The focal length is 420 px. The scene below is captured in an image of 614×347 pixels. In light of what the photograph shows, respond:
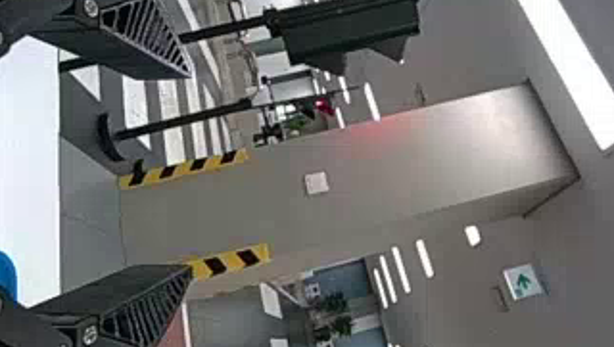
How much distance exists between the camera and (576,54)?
2.11m

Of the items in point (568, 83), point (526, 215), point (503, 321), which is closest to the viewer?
point (568, 83)

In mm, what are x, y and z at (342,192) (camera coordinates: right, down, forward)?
(214, 113, 2474)

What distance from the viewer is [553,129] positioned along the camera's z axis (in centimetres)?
249.2

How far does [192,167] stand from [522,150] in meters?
2.04

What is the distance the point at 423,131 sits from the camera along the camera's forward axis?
2.58 meters

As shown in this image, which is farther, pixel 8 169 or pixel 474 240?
pixel 474 240

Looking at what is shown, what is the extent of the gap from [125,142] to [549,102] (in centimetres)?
279.0

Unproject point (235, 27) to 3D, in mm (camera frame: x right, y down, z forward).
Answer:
(-346, -710, 2040)

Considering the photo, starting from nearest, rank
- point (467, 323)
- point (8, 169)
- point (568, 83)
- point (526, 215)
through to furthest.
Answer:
1. point (8, 169)
2. point (568, 83)
3. point (526, 215)
4. point (467, 323)

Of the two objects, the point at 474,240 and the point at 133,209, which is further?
the point at 474,240

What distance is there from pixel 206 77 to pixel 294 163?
14.599 ft

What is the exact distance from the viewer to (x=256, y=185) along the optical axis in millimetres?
2549

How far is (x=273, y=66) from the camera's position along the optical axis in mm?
10981

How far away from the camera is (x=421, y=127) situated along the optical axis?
2593 mm

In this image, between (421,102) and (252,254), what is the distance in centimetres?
329.9

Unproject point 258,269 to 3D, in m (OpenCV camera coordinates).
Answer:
(-0.303, 0.604, 2.657)

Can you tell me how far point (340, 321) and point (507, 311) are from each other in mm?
6580

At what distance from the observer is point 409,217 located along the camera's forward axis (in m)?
2.39

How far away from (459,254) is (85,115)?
13.529ft

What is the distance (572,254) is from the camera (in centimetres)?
263.7

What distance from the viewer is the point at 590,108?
2.11m

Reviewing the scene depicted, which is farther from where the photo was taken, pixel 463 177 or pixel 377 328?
pixel 377 328
